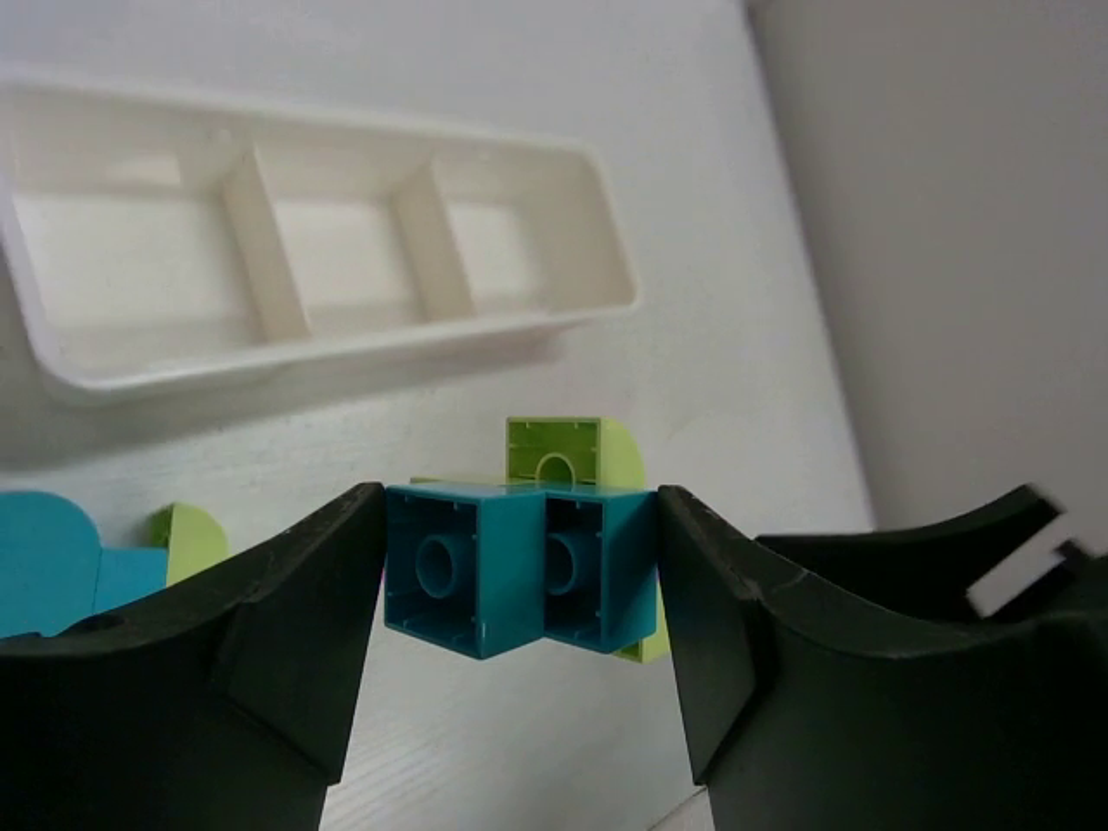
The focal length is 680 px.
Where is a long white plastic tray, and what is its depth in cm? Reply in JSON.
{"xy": [194, 243], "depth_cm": 27.2}
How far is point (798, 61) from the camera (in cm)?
76.1
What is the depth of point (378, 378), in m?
0.32
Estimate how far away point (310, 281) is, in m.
0.30
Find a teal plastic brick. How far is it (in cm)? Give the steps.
Pixel: (463, 572)
Opposite edges: (463, 653), (466, 485)
Size in the image = √((466 - 463)² + (653 - 485)²) = 168 px
Actual size ≈ 3.4 cm
Depth = focal length × actual size / size in the image = 680 × 3.4 / 168 = 13.8 cm
